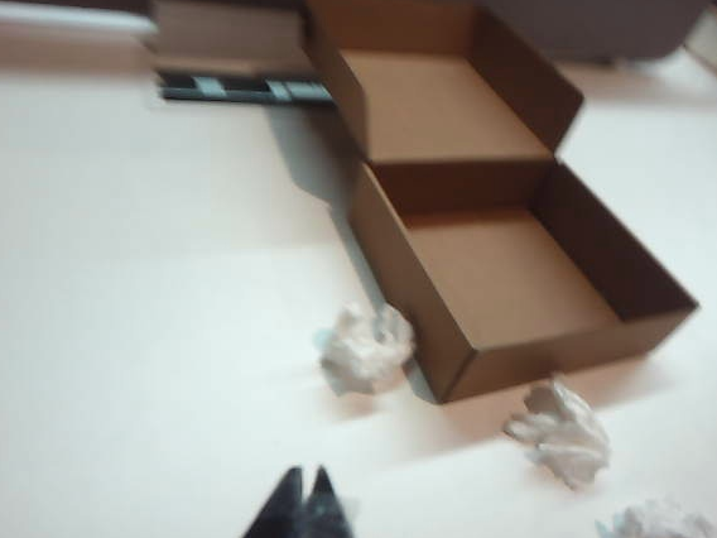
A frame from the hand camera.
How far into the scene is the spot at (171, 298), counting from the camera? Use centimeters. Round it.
It's about 39cm away.
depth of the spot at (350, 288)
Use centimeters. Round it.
I'd say 43cm.
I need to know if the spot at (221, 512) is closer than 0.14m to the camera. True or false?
False.
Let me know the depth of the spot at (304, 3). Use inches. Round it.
About 20in.
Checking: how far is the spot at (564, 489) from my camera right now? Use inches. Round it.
I'd estimate 14in.
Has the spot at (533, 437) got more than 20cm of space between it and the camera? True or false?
True.
